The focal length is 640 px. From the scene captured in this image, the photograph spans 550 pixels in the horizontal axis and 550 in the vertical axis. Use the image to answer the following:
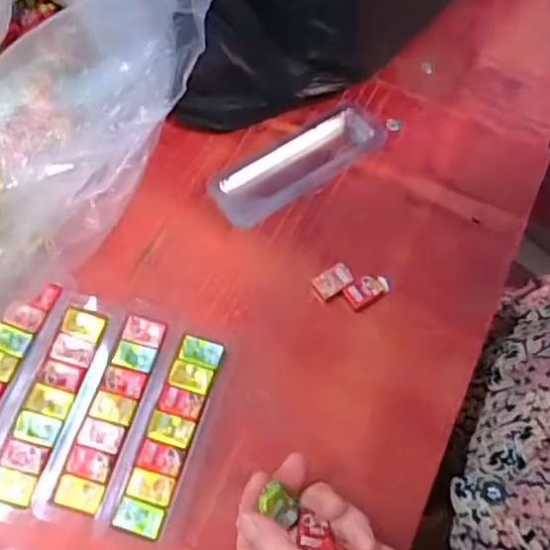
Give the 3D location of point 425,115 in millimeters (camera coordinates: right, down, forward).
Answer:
(119, -126, 505)

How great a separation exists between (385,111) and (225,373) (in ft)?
0.81

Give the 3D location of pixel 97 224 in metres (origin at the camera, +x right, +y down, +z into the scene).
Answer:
(-0.114, -0.033, 0.413)

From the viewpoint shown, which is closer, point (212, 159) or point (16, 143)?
point (16, 143)

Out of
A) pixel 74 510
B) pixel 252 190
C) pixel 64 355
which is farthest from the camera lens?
pixel 252 190

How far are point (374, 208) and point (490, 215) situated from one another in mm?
84

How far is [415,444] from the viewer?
398mm

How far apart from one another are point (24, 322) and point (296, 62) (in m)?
0.25

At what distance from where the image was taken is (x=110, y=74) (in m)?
0.41

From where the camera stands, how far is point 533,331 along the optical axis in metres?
0.48

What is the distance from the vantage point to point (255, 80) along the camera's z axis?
45.4cm

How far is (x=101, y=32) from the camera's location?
39.2 centimetres

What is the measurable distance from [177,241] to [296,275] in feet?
0.28

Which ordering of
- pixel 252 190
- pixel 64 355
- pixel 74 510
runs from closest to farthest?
pixel 74 510
pixel 64 355
pixel 252 190

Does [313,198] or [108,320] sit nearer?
[108,320]

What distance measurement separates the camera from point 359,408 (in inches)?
16.03

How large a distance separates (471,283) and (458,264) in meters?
0.02

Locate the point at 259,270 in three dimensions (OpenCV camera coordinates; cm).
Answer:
(-1.1, -0.3, 44.3)

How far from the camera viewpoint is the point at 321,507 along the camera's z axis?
0.34 meters

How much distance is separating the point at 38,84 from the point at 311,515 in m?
0.31

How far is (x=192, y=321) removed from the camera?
0.42 m

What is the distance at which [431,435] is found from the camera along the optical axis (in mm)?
400
